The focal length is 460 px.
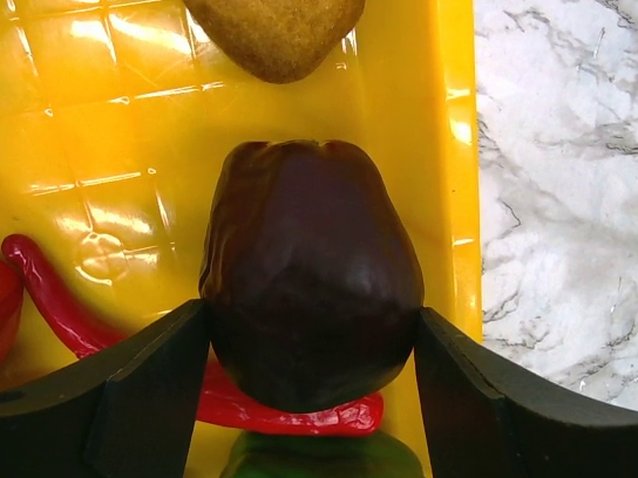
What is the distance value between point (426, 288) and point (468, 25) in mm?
79

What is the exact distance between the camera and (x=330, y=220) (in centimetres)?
12.3

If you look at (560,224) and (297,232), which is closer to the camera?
(297,232)

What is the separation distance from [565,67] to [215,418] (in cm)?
20.1

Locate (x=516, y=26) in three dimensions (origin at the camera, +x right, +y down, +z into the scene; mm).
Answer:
(78, -83, 181)

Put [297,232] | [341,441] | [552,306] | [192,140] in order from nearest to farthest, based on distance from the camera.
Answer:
[297,232], [192,140], [341,441], [552,306]

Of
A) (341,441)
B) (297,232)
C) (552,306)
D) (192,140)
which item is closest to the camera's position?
(297,232)

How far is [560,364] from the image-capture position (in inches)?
9.37

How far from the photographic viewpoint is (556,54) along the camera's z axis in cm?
18.7

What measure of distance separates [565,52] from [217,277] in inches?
6.54

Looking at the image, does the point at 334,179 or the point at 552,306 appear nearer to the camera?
the point at 334,179

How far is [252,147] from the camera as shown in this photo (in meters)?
0.141

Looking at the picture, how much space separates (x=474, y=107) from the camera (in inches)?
4.85

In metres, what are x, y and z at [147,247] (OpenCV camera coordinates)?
(-0.067, 0.004, 0.179)

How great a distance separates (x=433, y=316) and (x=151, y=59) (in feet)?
0.417

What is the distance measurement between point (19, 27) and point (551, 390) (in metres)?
0.183

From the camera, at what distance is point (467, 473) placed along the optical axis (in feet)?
0.281

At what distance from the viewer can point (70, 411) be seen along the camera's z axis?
0.068 metres

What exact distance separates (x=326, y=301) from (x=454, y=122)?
59 mm

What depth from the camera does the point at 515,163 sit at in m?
0.198

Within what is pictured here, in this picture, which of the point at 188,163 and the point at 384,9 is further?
the point at 188,163

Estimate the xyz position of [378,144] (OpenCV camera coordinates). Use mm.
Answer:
(22, -35, 174)

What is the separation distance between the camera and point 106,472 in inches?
3.06
